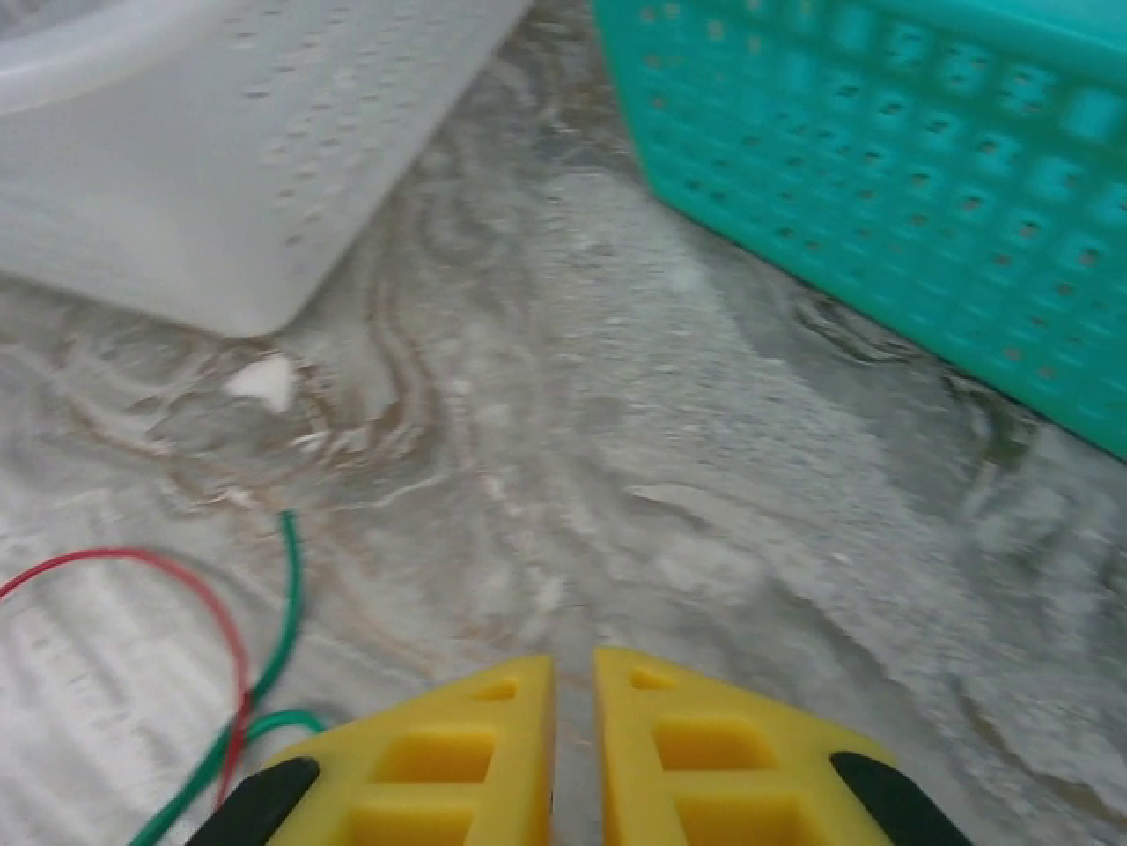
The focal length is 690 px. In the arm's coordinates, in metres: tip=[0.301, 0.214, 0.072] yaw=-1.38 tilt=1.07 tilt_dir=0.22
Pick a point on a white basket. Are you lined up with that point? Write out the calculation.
White basket: at (201, 150)
Where the gripper would land, going straight down: (591, 759)
Error right in the image ≈ -0.067 m
Error up in the image ≈ 0.091 m
Image right, in the arm's axes = (cos(yaw), sin(yaw)) = (cos(-1.38), sin(-1.38)) = (0.190, -0.982)
Image up, in the arm's axes = (-sin(yaw), cos(yaw)) = (0.982, 0.190)
Move = error right × image right + error up × image up = -0.067 × (0.190, -0.982) + 0.091 × (0.982, 0.190) = (0.077, 0.083) m
Goal = tip + move = (0.301, 0.214) + (0.077, 0.083) = (0.378, 0.297) m
Distance to move = √(0.077² + 0.083²) = 0.113 m
Lined up (within 0.02 m)? 0.113 ≥ 0.02, so no
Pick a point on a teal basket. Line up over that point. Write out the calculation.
Teal basket: at (921, 157)
Where the gripper would land, going straight down: (591, 759)
Error right in the image ≈ 0.070 m
Error up in the image ≈ 0.092 m
Image right, in the arm's axes = (cos(yaw), sin(yaw)) = (cos(-1.38), sin(-1.38)) = (0.190, -0.982)
Image up, in the arm's axes = (-sin(yaw), cos(yaw)) = (0.982, 0.190)
Move = error right × image right + error up × image up = 0.070 × (0.190, -0.982) + 0.092 × (0.982, 0.190) = (0.104, -0.051) m
Goal = tip + move = (0.301, 0.214) + (0.104, -0.051) = (0.405, 0.163) m
Distance to move = √(0.104² + (-0.051)²) = 0.116 m
Already lined up (within 0.02 m)? 0.116 ≥ 0.02, so no
